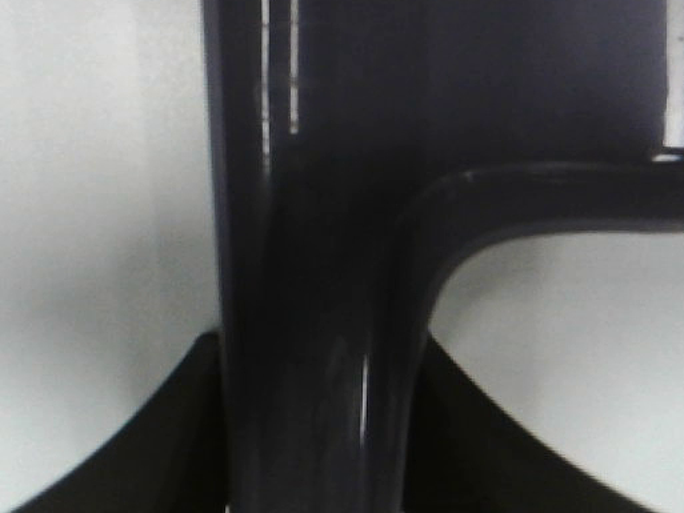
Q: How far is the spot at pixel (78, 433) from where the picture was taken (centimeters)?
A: 13.8 cm
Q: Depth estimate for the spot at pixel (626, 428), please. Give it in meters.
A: 0.147 m
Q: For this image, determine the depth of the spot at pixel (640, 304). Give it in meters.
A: 0.133 m
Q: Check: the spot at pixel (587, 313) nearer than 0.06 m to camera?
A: no
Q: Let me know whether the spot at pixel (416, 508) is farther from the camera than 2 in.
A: yes
